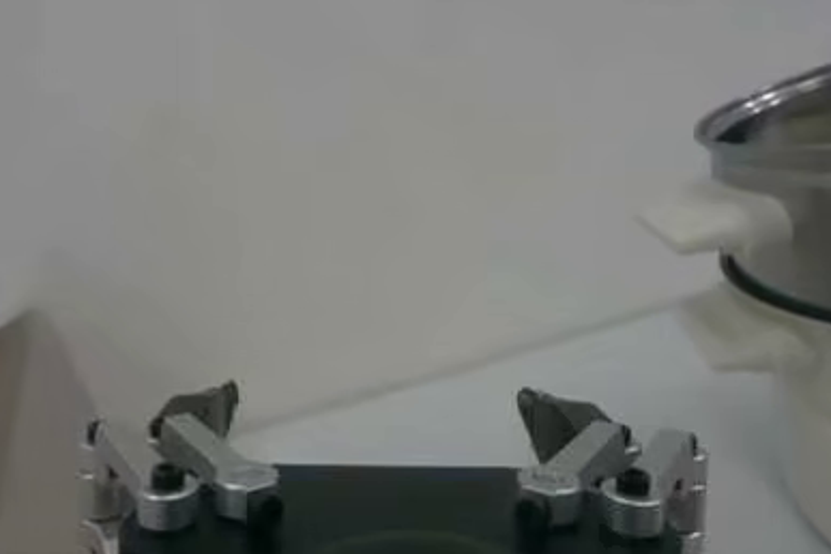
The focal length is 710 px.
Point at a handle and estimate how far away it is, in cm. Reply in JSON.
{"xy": [744, 342], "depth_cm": 31.2}
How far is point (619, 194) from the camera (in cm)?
64.5
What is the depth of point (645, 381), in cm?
54.9
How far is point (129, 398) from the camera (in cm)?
71.0
